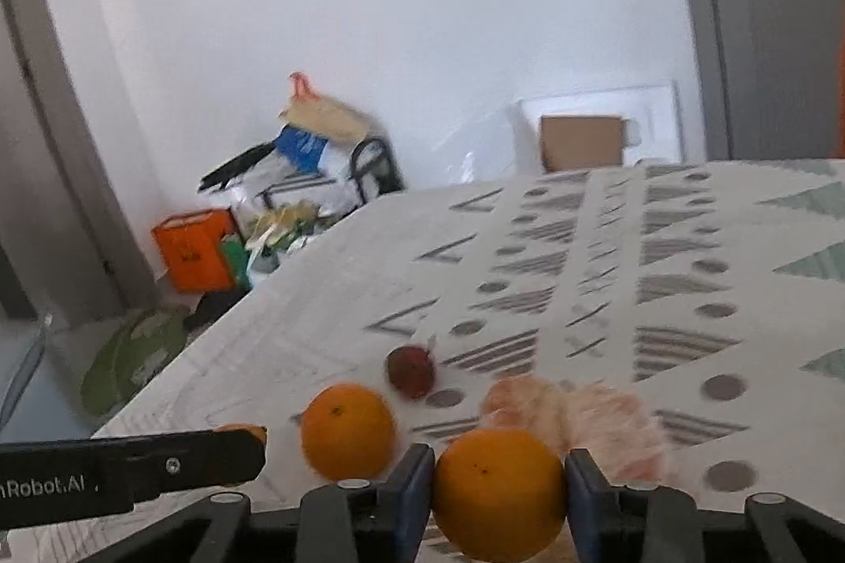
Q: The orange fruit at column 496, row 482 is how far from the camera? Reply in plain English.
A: About 118 mm.
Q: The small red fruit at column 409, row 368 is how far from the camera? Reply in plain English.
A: About 273 mm.
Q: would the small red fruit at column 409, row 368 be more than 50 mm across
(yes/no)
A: No.
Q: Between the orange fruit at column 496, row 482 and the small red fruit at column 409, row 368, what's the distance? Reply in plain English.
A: Around 161 mm, point to point.
